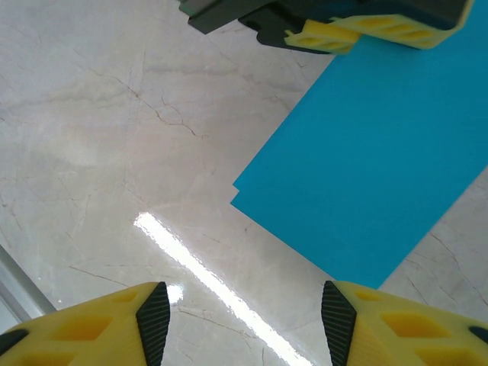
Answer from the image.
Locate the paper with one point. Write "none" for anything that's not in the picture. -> (374,174)
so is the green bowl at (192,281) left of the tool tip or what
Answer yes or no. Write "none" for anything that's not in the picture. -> none
